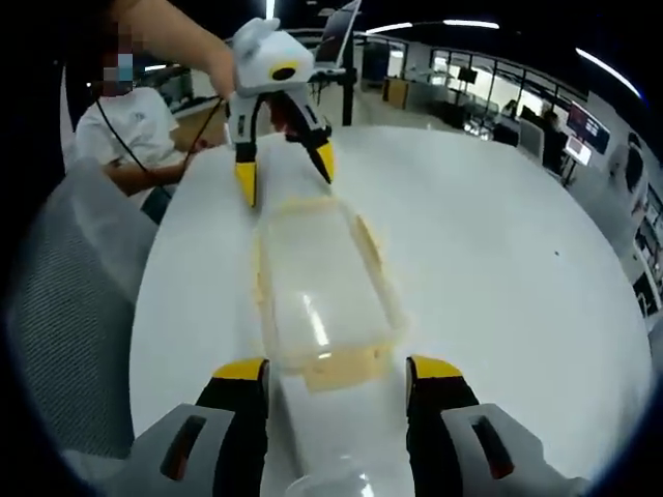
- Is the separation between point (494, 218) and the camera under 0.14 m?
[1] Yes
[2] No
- [2]
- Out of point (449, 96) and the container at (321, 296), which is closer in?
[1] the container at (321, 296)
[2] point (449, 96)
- [1]
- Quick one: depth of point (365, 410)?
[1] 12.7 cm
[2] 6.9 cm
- [1]
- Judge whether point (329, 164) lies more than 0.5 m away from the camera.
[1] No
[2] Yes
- [1]
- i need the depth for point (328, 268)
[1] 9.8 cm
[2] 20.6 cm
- [2]
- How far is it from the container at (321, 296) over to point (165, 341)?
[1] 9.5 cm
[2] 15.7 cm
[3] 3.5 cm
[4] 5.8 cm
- [2]
